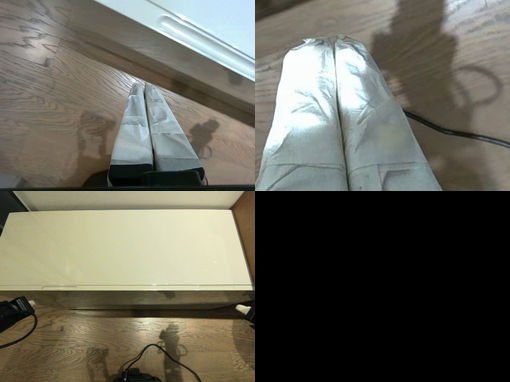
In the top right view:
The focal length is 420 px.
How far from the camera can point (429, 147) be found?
30.66 inches

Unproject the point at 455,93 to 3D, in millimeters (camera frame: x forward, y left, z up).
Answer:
(744, -118, 5)

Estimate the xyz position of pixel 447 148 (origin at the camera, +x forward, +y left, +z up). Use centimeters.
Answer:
(77.6, -10.9, -9.2)

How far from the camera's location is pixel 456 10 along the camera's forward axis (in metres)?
0.703

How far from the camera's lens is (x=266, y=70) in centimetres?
77.3

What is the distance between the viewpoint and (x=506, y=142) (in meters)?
0.759

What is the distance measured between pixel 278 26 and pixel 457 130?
0.368m

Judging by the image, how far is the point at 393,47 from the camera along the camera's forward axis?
73.3 cm

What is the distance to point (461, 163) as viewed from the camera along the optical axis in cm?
78.1

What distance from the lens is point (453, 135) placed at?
767 mm

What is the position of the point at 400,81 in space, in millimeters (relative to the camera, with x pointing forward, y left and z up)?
(749, -27, 25)

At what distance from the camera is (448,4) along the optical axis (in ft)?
2.302

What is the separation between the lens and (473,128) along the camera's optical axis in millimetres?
758
